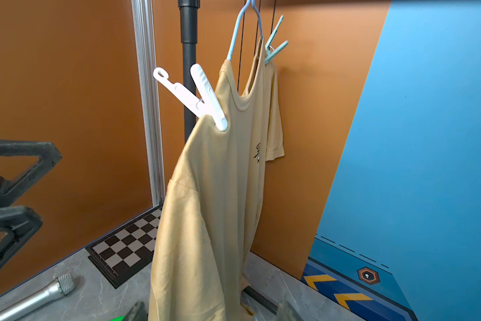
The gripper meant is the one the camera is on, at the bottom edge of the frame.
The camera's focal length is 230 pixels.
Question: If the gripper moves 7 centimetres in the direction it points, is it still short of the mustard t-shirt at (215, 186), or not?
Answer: yes

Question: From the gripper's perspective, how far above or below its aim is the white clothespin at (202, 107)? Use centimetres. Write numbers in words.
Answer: five centimetres up

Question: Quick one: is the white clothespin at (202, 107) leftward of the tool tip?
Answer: yes

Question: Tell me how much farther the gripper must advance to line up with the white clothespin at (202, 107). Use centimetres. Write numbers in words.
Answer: fifteen centimetres

